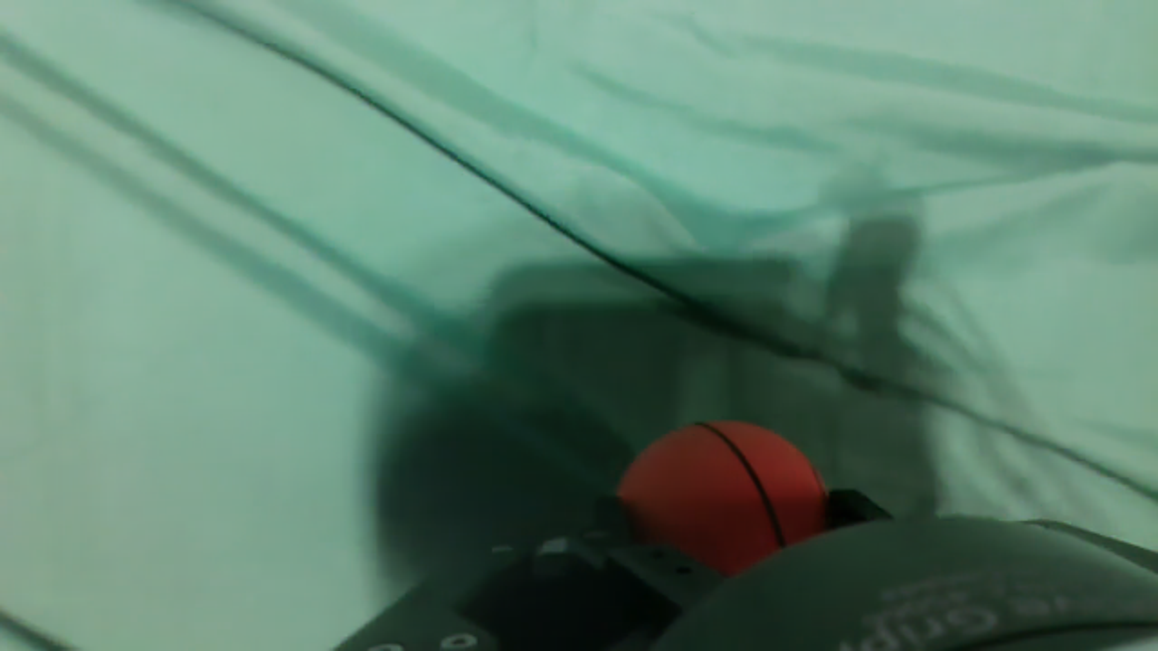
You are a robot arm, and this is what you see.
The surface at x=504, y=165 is 0.016 m above the bed.
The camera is 0.264 m above the bed.
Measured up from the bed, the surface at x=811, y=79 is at 0.000 m.
